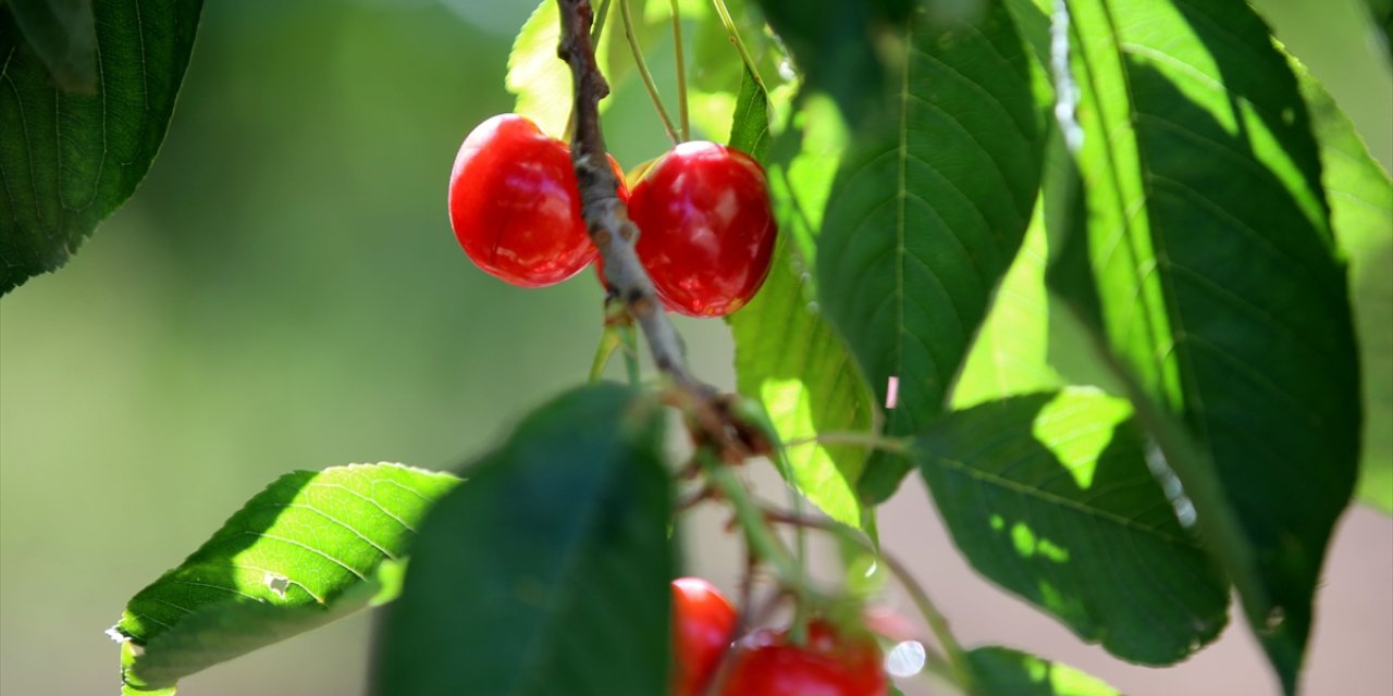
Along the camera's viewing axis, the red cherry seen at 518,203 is 25 cm out.
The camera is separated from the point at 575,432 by 17 cm.
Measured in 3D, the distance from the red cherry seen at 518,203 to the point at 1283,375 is 10 cm.
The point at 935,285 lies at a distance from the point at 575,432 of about 6 cm.
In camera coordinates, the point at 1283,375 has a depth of 20 cm.
